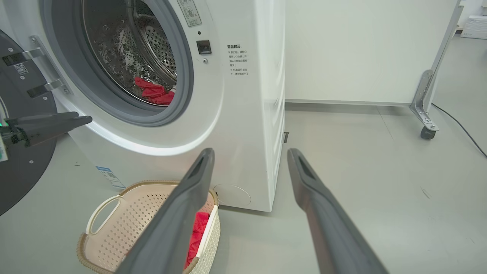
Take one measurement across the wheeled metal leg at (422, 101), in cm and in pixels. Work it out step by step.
Real span ≈ 24.1 cm
Endpoints: (420, 80), (426, 139)
Span in the image = sqrt((426 - 420)^2 + (139 - 80)^2) = 59 px
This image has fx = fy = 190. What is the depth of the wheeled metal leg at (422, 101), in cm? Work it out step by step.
Depth = focal length * real span / span in the image = 190 * 24.1 / 59 = 77.6 cm
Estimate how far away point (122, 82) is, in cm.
50.4
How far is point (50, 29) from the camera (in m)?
0.341
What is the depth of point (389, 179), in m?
0.605
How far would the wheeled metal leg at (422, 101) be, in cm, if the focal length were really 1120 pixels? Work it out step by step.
Depth = focal length * real span / span in the image = 1120 * 24.1 / 59 = 457.5 cm
